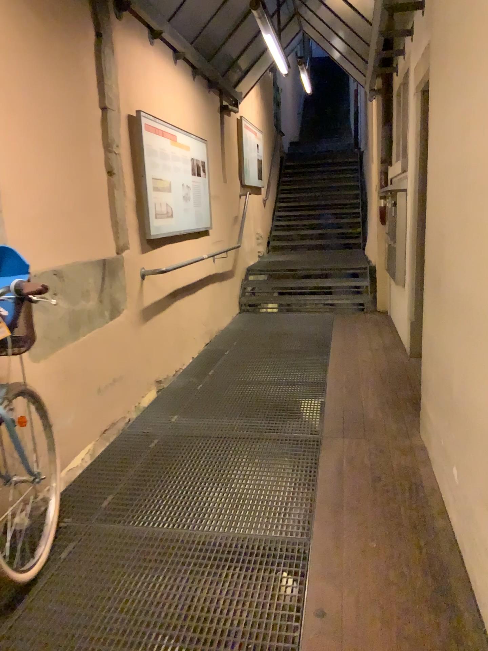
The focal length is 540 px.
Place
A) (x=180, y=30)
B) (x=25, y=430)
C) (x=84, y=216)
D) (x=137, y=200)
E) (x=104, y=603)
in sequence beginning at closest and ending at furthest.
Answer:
(x=104, y=603) → (x=25, y=430) → (x=84, y=216) → (x=137, y=200) → (x=180, y=30)

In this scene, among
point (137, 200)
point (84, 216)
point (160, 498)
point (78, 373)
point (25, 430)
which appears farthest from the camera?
point (137, 200)

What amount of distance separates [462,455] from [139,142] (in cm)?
301

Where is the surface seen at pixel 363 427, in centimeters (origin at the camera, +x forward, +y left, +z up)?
(318, -71, -64)

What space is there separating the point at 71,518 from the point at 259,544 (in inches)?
32.6

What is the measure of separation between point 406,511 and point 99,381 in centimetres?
188

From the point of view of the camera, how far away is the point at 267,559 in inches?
79.9

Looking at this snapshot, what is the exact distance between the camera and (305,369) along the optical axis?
436cm

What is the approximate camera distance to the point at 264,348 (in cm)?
500

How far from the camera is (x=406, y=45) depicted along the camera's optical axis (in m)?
3.92

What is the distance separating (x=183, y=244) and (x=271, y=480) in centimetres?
270

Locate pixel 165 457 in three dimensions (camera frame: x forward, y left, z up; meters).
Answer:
(2.91, 0.42, -0.75)

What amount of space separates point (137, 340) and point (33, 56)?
191 centimetres

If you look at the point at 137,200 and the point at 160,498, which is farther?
the point at 137,200

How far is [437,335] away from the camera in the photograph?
2332 millimetres

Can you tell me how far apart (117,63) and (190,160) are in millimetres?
1462

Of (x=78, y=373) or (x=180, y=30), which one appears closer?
(x=78, y=373)

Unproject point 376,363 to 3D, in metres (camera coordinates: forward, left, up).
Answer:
(4.41, -1.09, -0.37)

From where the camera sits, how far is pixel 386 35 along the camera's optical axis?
14.2 feet

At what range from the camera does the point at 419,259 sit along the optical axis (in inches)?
180

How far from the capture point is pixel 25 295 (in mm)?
1815

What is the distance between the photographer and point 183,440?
10.3 ft

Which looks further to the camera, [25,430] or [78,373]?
[78,373]
